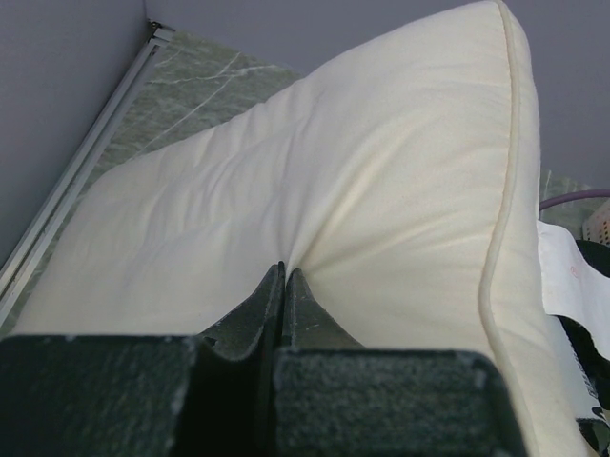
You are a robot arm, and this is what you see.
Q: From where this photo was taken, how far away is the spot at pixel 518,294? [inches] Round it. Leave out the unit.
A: 6
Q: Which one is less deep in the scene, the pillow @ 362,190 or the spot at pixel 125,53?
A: pillow @ 362,190
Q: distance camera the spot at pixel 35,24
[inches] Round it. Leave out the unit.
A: 16
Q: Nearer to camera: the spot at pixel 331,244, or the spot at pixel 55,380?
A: spot at pixel 55,380
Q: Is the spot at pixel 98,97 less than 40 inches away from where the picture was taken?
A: yes
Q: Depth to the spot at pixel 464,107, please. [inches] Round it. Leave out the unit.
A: 7
